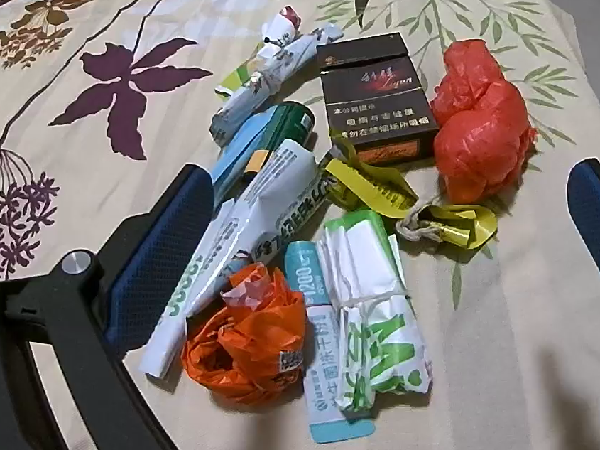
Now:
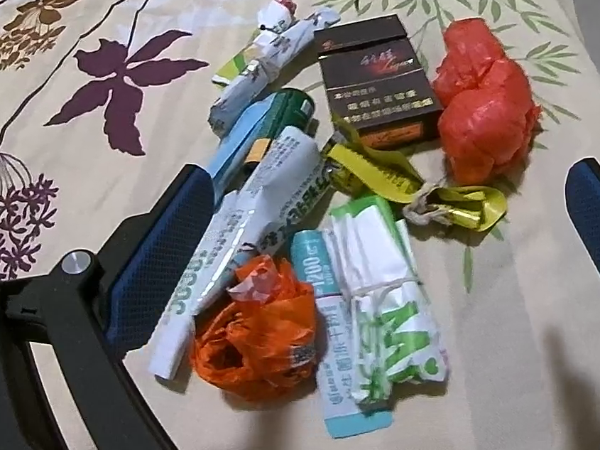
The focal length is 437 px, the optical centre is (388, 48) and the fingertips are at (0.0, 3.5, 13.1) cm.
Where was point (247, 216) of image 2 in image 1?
[242, 224]
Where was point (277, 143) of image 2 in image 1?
[276, 155]
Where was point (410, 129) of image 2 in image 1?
[406, 146]
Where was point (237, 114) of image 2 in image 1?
[238, 124]
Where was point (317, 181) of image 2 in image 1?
[312, 194]
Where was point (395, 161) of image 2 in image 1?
[390, 177]
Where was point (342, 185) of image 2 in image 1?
[337, 198]
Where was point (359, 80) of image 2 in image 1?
[359, 97]
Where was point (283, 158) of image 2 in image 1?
[281, 170]
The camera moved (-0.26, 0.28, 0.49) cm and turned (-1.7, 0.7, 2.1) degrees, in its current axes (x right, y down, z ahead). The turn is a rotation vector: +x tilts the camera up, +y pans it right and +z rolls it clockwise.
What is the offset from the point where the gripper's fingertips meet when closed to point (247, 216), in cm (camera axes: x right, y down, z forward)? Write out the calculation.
Same point in image 1: (242, 224)
Lens distortion: too large to triangulate
Depth by eye ≈ 15.8 cm
Right of the camera ≈ -5.6 cm
Down from the camera ≈ 6.7 cm
From the fingertips = (right, down, depth) − fingertips = (-5.6, 6.7, 15.8) − (0.0, 3.5, 13.1) = (-5.6, 3.2, 2.7) cm
Between the fingers? no
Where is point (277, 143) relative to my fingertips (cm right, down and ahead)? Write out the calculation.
Same point in image 1: (276, 155)
Lens distortion: small
Corrected for the turn = (276, 155) rotated by (1.7, -0.7, -2.1) degrees = (275, 146)
Disparity in y = 146 − 143 = 3 px, too small to triangulate
Depth by eye ≈ 18.6 cm
Right of the camera ≈ -4.9 cm
Down from the camera ≈ 4.2 cm
From the fingertips = (right, down, depth) − fingertips = (-4.9, 4.2, 18.6) − (0.0, 3.5, 13.1) = (-4.9, 0.7, 5.5) cm
Between the fingers? no
